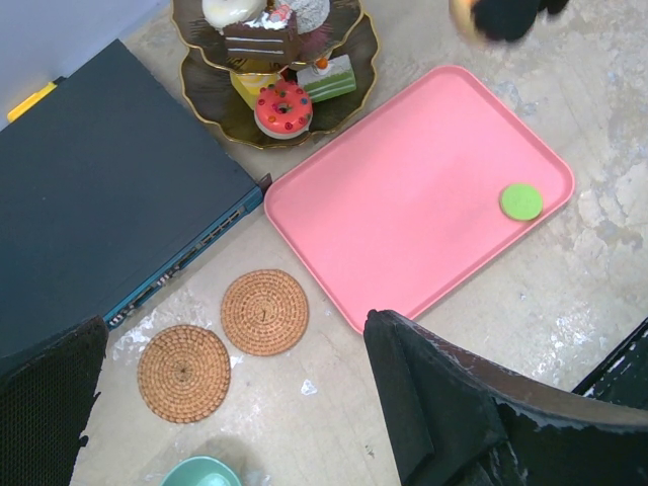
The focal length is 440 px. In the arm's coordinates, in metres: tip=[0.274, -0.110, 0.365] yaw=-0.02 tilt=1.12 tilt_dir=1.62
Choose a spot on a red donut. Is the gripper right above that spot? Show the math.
Red donut: pixel (285, 103)
Where the gripper would land: (299, 359)
Gap right in the picture ≈ -0.008 m
Gap up in the picture ≈ 0.283 m
Picture right, in the arm's axes = (cos(yaw), sin(yaw)) = (cos(-0.02), sin(-0.02)) = (1.000, -0.020)
Picture up, in the arm's axes = (-sin(yaw), cos(yaw)) = (0.020, 1.000)
Move = gap right × picture right + gap up × picture up = -0.008 × (1.000, -0.020) + 0.283 × (0.020, 1.000) = (-0.002, 0.283) m
Target = tip + move = (0.274, -0.110) + (-0.002, 0.283) = (0.272, 0.173) m
Distance to move = √((-0.002)² + 0.283²) = 0.283 m
Lined up (within 0.02 m)? 0.283 ≥ 0.02, so no
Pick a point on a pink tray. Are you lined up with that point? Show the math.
Pink tray: pixel (386, 215)
Where the gripper would land: (299, 359)
Gap right in the picture ≈ 0.105 m
Gap up in the picture ≈ 0.162 m
Picture right, in the arm's axes = (cos(yaw), sin(yaw)) = (cos(-0.02), sin(-0.02)) = (1.000, -0.020)
Picture up, in the arm's axes = (-sin(yaw), cos(yaw)) = (0.020, 1.000)
Move = gap right × picture right + gap up × picture up = 0.105 × (1.000, -0.020) + 0.162 × (0.020, 1.000) = (0.108, 0.160) m
Target = tip + move = (0.274, -0.110) + (0.108, 0.160) = (0.382, 0.050) m
Distance to move = √(0.108² + 0.160²) = 0.193 m
Lined up (within 0.02 m)? 0.193 ≥ 0.02, so no
